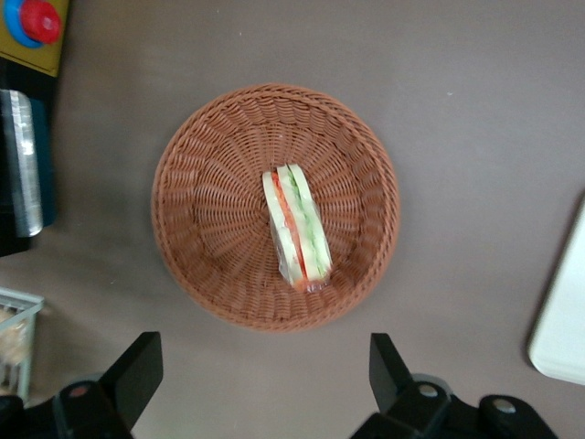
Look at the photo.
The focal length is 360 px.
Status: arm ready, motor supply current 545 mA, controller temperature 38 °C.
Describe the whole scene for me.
A round woven basket holding a wrapped sandwich sits on a plain grey surface. At the left are a yellow and black object with a red button and part of a pale crate, and a white object with a rounded corner is partly visible at the right. Two black gripper fingers reach in from the bottom edge.

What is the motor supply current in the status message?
The motor supply current is 545 mA.

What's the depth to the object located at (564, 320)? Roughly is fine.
Roughly 46 cm

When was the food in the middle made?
I can't tell from the photo when it was made.

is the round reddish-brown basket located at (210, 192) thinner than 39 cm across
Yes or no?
Yes

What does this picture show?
It shows a wrapped sandwich in a round wicker basket on a grey surface, seen from above with black gripper fingers at the bottom.

